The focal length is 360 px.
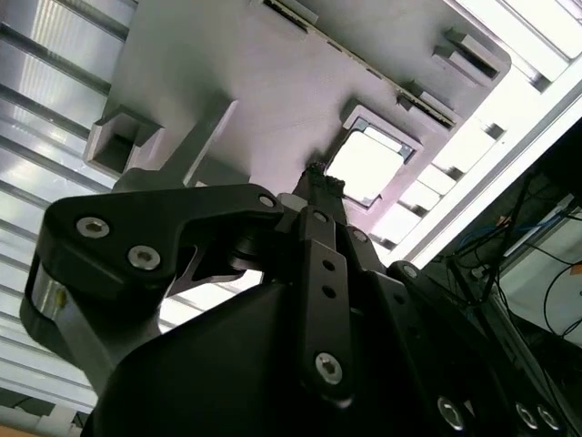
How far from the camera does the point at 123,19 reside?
0.739 feet

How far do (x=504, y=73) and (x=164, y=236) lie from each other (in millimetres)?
226

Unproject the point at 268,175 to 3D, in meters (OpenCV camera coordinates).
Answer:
(-0.016, -0.031, 0.272)

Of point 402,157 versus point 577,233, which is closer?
point 402,157

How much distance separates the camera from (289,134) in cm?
25.5

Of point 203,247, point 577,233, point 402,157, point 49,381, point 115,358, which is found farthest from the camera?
point 577,233

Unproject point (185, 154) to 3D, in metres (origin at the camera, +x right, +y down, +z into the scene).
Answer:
(-0.045, -0.027, 0.157)

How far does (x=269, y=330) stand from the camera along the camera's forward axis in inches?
2.97

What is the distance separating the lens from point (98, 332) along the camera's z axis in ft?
0.218

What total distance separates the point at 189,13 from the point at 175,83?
0.044 meters

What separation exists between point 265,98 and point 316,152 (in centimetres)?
5.3

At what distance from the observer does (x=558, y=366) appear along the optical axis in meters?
1.563

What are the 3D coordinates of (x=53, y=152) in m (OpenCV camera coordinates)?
(-0.180, -0.049, 0.273)

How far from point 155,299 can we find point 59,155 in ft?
0.848

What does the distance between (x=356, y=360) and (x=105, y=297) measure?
0.174 ft

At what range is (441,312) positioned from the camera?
103 mm

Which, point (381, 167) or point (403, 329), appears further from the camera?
point (381, 167)

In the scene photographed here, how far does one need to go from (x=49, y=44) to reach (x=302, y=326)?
10.39 inches

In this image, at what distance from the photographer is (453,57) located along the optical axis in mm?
204

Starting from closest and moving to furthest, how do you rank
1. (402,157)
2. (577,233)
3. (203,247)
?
1. (203,247)
2. (402,157)
3. (577,233)

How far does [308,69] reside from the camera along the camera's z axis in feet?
0.761

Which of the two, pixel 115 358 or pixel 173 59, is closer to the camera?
pixel 115 358

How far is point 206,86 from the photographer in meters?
0.239
